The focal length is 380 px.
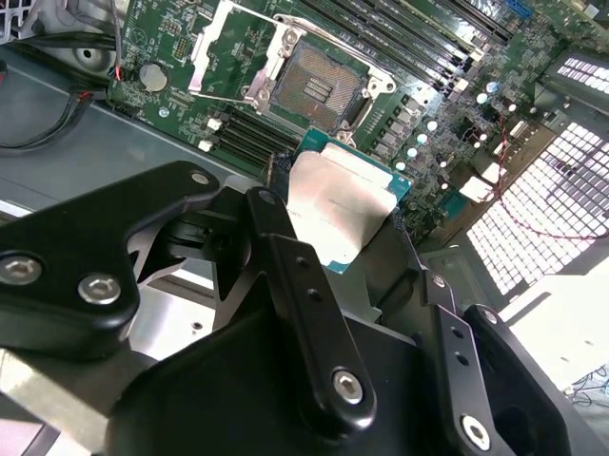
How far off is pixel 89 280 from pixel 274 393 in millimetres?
38

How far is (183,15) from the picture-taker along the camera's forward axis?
261 millimetres

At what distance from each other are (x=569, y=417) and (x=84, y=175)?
254 millimetres

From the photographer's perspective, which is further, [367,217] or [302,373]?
[367,217]

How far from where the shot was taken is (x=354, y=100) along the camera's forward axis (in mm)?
291

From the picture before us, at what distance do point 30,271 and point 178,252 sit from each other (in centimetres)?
4.6

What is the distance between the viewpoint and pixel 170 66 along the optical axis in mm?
280

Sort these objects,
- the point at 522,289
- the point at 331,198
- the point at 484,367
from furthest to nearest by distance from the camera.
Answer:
the point at 522,289
the point at 331,198
the point at 484,367

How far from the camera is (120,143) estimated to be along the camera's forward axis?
272 mm

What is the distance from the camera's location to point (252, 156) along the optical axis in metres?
0.32

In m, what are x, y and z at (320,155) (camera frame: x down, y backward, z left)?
(-0.027, -0.146, -0.007)

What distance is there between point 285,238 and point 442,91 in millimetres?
244

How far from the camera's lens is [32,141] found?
0.732 feet

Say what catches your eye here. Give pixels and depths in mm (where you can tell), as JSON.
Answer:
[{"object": "cpu cover", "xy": [220, 48], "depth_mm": 273}, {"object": "thin wire lever", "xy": [333, 40]}]

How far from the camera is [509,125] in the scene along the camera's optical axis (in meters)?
0.30

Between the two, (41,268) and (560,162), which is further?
(560,162)

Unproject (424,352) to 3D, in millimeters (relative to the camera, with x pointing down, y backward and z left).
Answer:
(31, -91, -30)

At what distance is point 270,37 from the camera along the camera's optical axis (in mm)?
268
